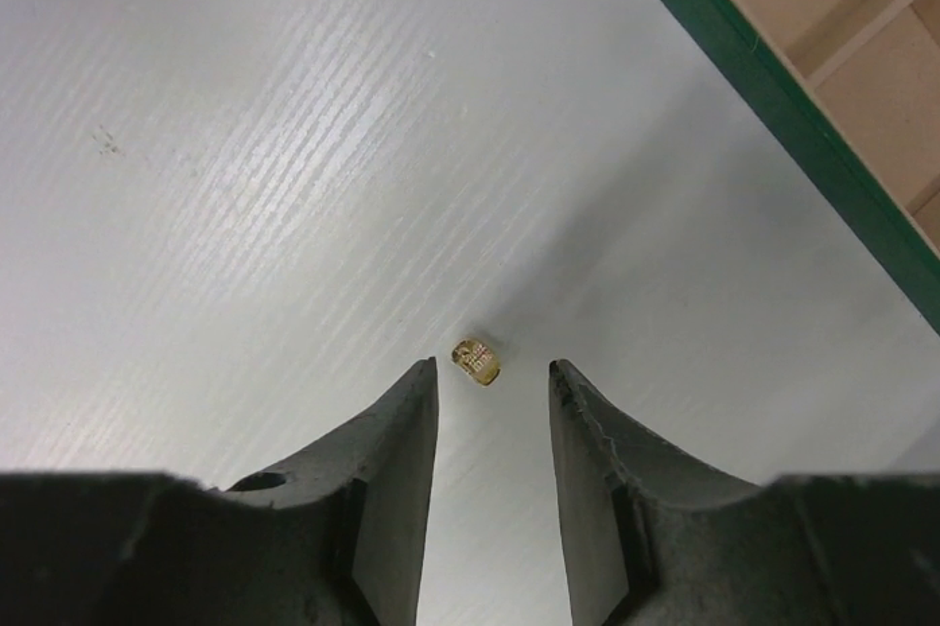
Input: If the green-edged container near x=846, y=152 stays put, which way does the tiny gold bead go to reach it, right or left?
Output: Right
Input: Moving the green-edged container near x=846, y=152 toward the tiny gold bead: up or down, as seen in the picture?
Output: Down
